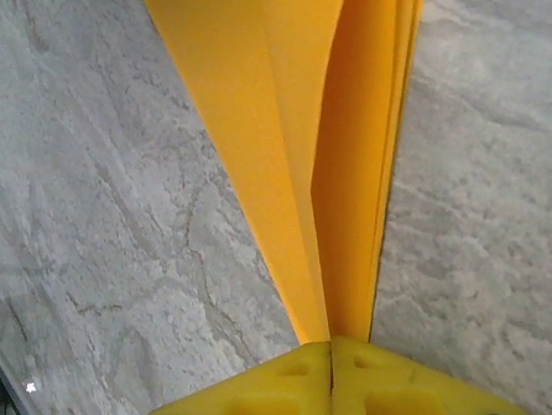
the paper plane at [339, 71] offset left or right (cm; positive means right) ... 0.1
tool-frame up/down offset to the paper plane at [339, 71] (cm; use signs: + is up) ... 5.3
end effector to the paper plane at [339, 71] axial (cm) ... 1.9
